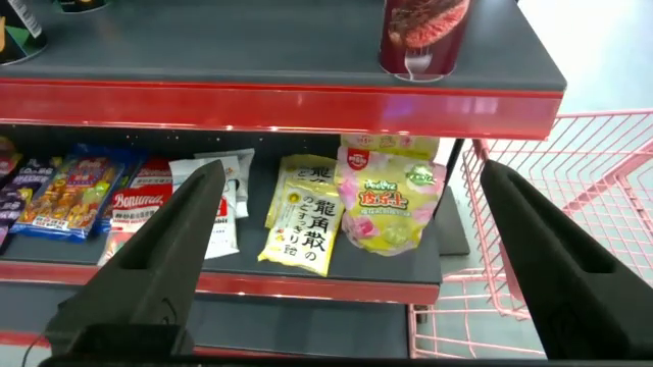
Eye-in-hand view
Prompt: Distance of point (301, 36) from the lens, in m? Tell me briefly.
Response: Around 0.322 m.

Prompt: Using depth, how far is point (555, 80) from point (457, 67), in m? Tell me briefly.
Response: That's roughly 0.076 m.

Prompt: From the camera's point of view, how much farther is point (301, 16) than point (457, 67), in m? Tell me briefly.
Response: Roughly 0.078 m.

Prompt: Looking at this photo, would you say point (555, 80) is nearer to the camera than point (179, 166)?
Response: yes

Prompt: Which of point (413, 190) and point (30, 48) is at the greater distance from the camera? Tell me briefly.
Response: Point (413, 190), by depth.

